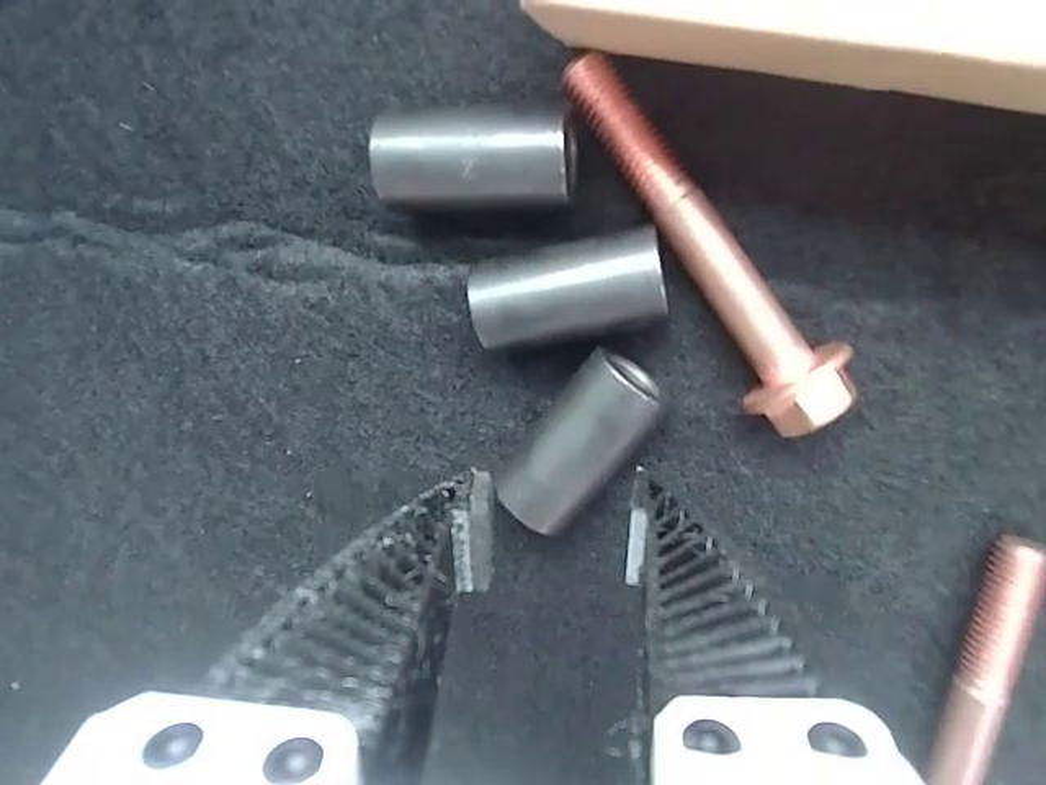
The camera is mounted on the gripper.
The tilted dark sleeve at (581,439) is approximately 0.02 meters in width.
Taking its longest dimension, the tilted dark sleeve at (581,439) measures about 0.04 meters.
